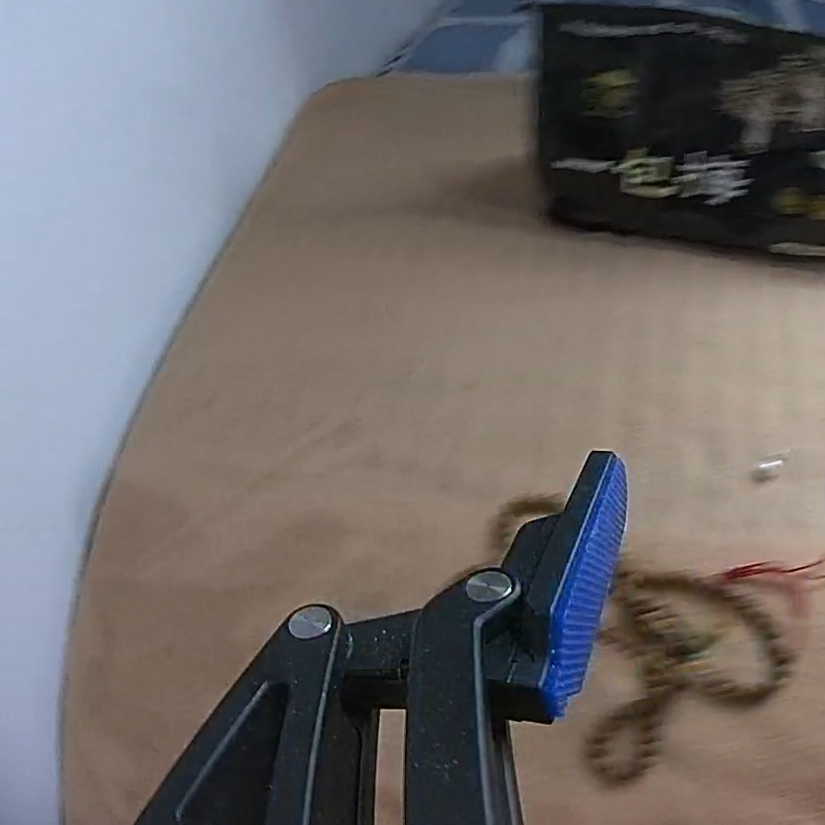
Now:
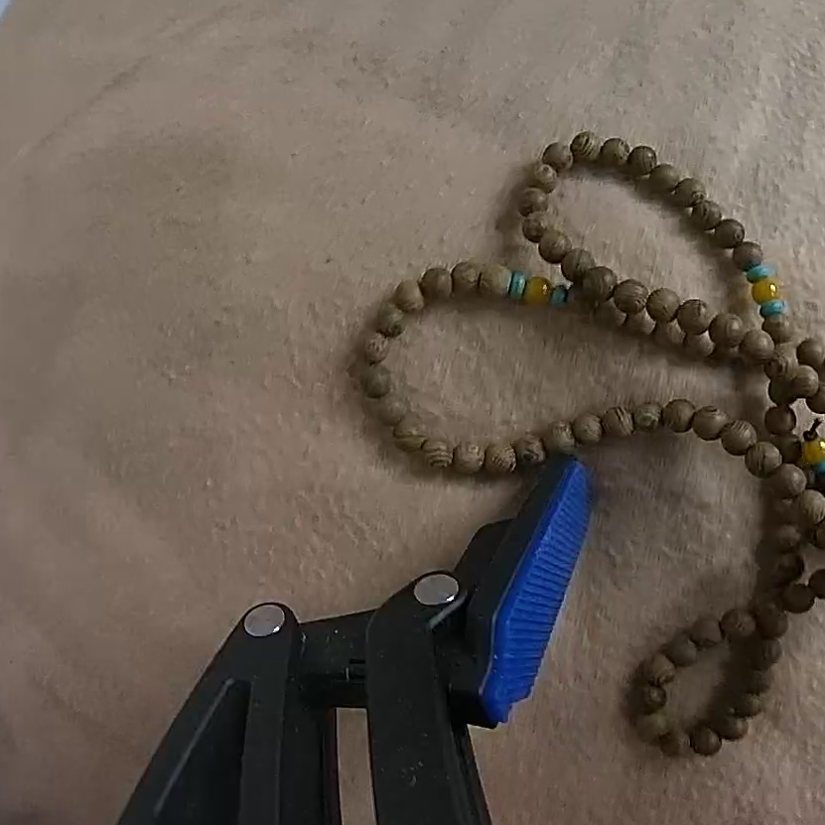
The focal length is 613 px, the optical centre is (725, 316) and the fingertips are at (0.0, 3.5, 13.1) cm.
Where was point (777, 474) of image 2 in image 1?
[636, 644]
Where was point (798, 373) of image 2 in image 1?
[635, 596]
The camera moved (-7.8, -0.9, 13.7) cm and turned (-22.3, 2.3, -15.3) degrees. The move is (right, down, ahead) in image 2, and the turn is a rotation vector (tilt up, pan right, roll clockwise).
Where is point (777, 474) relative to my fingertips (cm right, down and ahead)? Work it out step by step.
Same point in image 1: (636, 644)
Lens distortion: too large to triangulate
Depth by eye ≈ 12.4 cm
Right of the camera = (x − centre x) × depth ÷ focal length = (777 − 725) × 12.4 ÷ 613 = 1.1 cm
Down from the camera = (y − centre y) × depth ÷ focal length = (474 − 316) × 12.4 ÷ 613 = 3.2 cm
From the fingertips = (right, down, depth) − fingertips = (1.1, 3.2, 12.4) − (0.0, 3.5, 13.1) = (1.1, -0.3, -0.7) cm
Would closing now pinch that exact spot? yes
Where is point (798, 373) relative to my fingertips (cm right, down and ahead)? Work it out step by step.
Same point in image 1: (635, 596)
Lens distortion: too large to triangulate
Depth by eye ≈ 12.7 cm
Right of the camera = (x − centre x) × depth ÷ focal length = (798 − 725) × 12.7 ÷ 613 = 1.5 cm
Down from the camera = (y − centre y) × depth ÷ focal length = (373 − 316) × 12.7 ÷ 613 = 1.2 cm
From the fingertips = (right, down, depth) − fingertips = (1.5, 1.2, 12.7) − (0.0, 3.5, 13.1) = (1.5, -2.3, -0.4) cm
Would closing now pinch that exact spot? no
